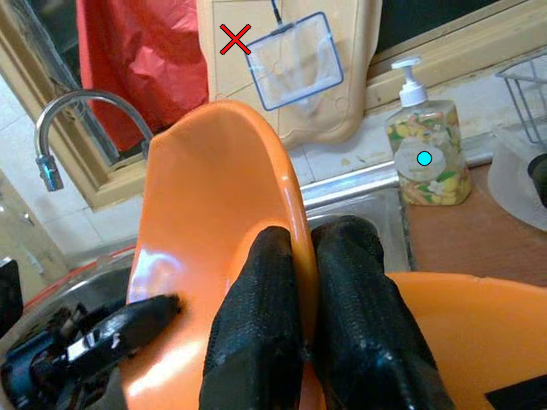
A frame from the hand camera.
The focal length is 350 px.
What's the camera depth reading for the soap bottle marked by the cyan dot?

About 412 mm

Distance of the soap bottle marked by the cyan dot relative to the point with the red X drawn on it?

About 345 mm

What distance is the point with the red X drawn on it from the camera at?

About 547 mm

